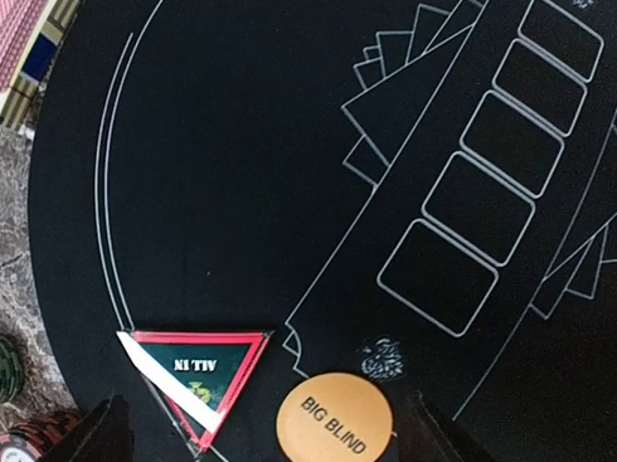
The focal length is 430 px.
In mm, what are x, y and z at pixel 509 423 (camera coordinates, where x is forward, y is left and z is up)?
(170, -93, -88)

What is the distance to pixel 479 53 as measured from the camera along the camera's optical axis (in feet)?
0.607

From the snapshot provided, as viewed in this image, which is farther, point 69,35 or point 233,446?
point 69,35

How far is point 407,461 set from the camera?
0.310 feet

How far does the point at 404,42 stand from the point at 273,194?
0.095 m

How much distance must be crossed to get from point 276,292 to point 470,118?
11.6cm

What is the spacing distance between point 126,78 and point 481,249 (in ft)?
0.618

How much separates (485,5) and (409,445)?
20.0 cm

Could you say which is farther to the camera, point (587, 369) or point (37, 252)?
point (37, 252)

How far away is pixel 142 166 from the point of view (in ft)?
0.626

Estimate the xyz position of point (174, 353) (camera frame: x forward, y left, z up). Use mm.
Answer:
(181, 59, -55)

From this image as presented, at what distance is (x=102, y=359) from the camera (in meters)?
0.184

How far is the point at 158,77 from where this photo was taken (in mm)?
194

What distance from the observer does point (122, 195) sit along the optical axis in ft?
0.624

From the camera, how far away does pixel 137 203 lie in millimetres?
189

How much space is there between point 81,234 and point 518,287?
20.5cm

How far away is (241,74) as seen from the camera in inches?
7.54

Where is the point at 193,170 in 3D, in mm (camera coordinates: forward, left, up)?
(189, 52, 27)

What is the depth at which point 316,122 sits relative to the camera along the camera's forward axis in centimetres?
18.7

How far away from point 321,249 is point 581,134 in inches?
5.46
